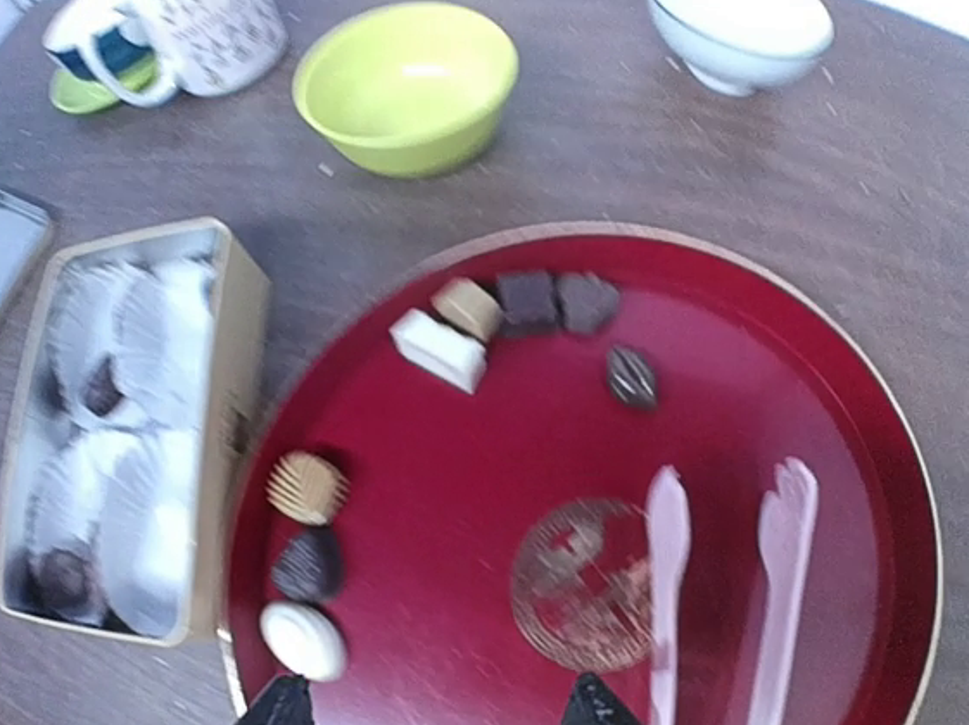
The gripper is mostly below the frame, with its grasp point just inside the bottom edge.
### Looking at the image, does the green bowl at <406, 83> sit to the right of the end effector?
nope

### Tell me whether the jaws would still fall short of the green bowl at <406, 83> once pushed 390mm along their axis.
nope

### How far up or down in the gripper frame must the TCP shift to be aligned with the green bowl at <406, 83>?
up: 126mm

